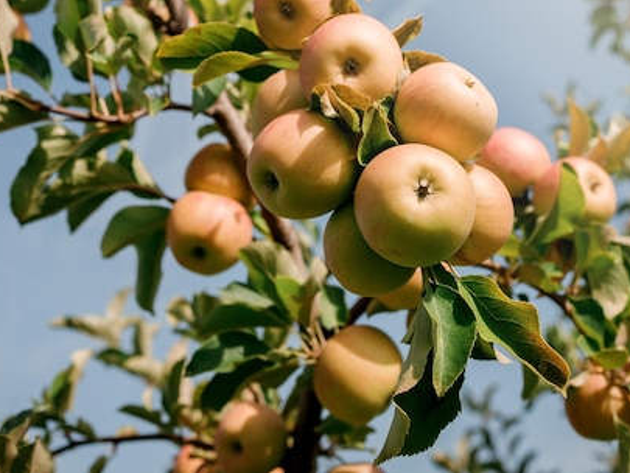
the green apple at (414, 204) camera range: 429 mm
depth at the spot at pixel (92, 44): 682 mm
depth to the spot at pixel (66, 28): 708 mm
the spot at pixel (325, 70) or the spot at pixel (338, 372) farther away: The spot at pixel (338, 372)
